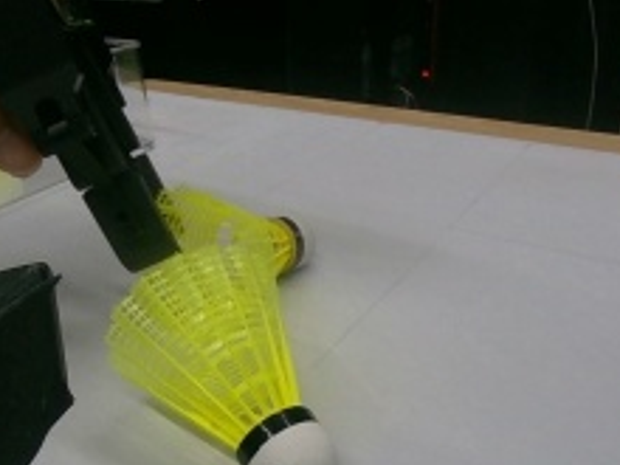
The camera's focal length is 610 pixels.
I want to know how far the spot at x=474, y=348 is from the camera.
Maybe 24.1 cm.
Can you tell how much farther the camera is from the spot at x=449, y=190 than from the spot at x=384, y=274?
My estimate is 8.0 cm.
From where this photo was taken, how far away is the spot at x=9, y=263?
32.2 cm, roughly.
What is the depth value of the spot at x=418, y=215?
About 34.7 cm from the camera.
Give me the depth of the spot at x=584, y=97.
115.1 cm, roughly.
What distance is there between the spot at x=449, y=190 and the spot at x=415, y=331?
14.3 cm or so.
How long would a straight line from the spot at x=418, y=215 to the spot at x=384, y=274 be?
approx 6.7 cm
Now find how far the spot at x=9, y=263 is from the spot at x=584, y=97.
About 109.9 cm, straight-line.
